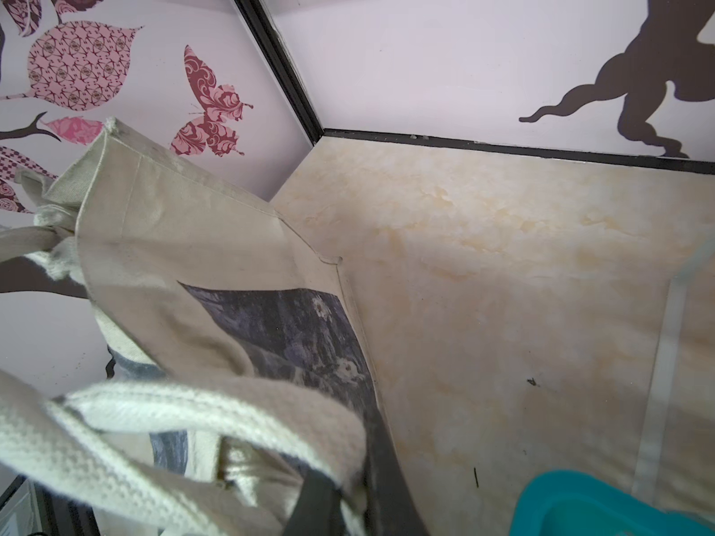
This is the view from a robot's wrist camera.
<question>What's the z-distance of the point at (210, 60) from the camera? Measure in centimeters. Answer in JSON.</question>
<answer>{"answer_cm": 53}</answer>
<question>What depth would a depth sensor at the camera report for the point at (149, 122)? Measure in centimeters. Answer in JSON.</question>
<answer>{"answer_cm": 49}</answer>
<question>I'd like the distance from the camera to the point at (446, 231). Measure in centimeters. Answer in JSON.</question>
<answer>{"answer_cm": 43}</answer>
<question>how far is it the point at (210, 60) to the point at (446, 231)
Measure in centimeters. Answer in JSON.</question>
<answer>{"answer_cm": 51}</answer>
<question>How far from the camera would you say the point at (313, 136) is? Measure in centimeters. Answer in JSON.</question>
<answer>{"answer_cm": 72}</answer>
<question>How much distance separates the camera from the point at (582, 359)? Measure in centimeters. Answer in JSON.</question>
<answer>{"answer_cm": 30}</answer>
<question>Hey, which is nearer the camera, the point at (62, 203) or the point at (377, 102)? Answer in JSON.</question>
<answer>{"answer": "point at (62, 203)"}</answer>
